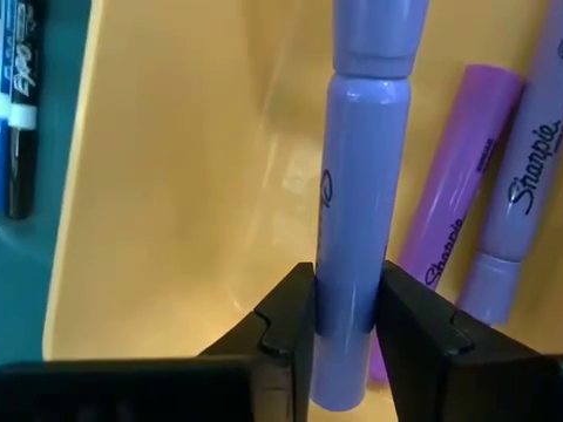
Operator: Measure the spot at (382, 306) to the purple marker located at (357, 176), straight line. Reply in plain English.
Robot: About 3.3 cm.
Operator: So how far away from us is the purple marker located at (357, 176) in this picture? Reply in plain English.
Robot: It's 7.6 cm away.
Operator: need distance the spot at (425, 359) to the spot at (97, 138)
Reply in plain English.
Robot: approx 8.7 cm
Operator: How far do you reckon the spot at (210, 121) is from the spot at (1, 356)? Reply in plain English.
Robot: 21.1 cm or so.
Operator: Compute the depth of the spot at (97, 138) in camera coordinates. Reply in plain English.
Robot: Close to 9.5 cm.
